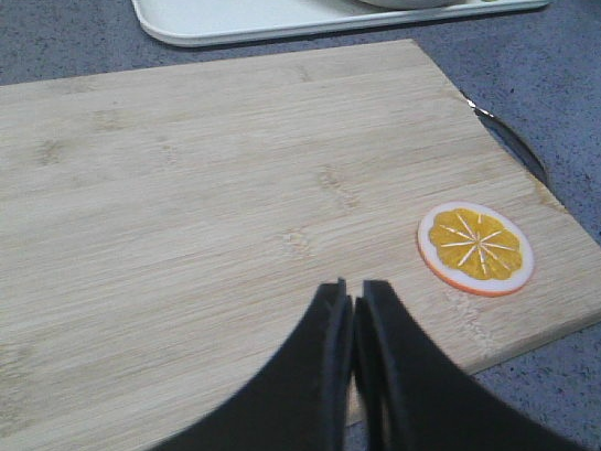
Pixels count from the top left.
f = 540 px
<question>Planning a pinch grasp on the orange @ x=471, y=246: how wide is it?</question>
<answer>Approx. 5.8 cm.</answer>
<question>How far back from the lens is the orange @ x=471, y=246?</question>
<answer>Approx. 26.9 cm.</answer>
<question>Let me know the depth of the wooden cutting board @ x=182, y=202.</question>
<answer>Approx. 26.9 cm.</answer>
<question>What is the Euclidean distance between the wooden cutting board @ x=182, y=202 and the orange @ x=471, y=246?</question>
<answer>Approx. 14.5 cm.</answer>
